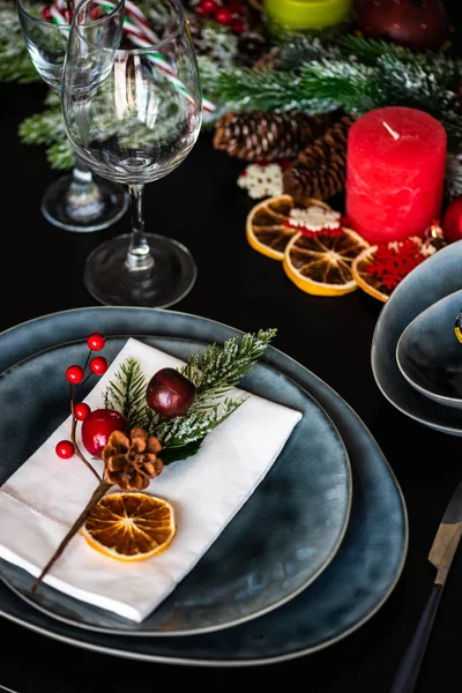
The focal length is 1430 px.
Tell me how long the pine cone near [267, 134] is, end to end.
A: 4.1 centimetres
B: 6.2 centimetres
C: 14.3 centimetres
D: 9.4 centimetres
D
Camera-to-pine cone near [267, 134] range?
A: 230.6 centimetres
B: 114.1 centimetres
B
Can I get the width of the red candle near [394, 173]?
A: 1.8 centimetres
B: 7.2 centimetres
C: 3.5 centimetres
B
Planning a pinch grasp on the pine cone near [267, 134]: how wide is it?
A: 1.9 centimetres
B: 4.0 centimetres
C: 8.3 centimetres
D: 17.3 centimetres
B
